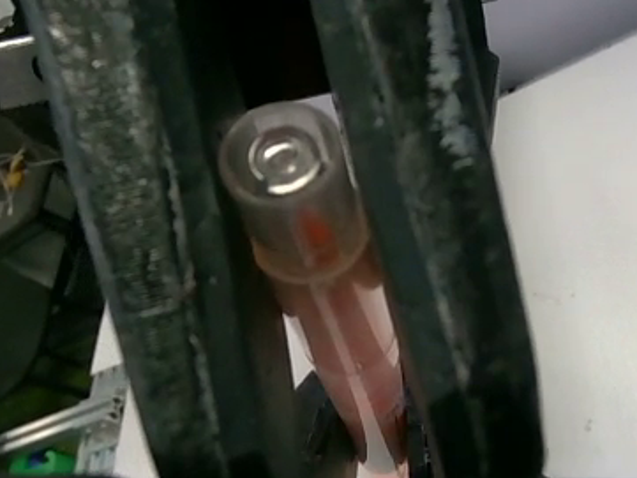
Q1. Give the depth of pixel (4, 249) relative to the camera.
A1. Maybe 263.0 cm.

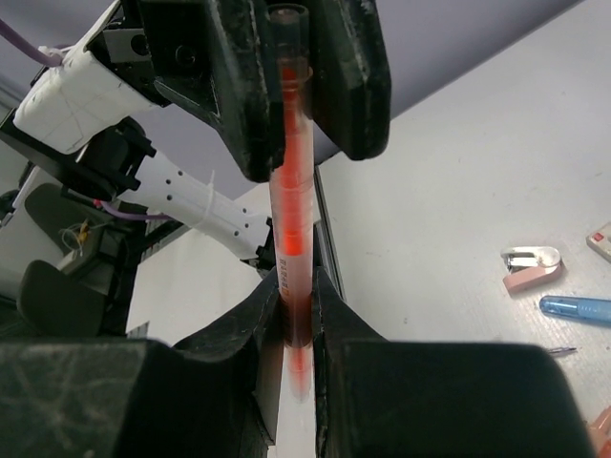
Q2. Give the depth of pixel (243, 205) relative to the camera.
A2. Maybe 87.8 cm.

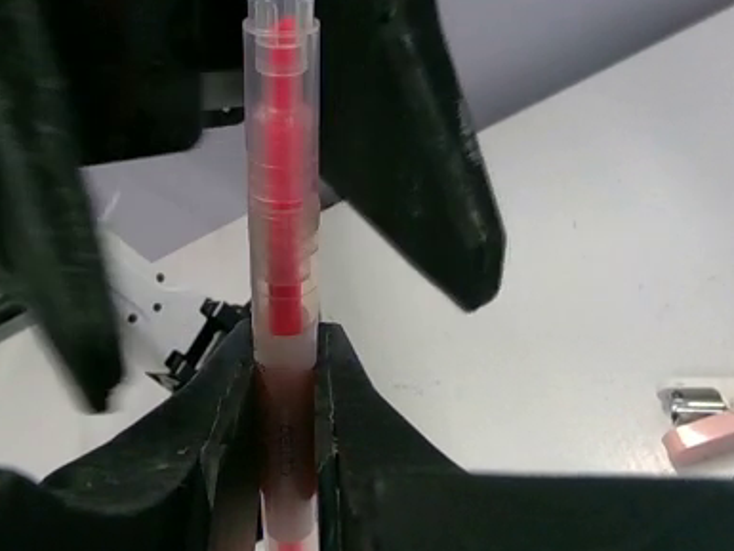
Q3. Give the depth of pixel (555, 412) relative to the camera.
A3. Maybe 55.7 cm.

